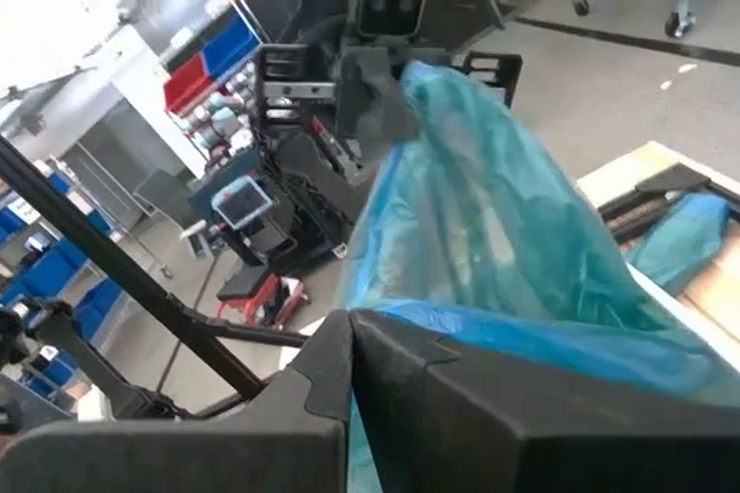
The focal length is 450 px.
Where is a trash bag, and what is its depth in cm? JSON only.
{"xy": [673, 254], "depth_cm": 51.5}
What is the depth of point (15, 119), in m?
4.51
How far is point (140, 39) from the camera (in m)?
4.40
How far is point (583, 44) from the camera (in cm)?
290.2
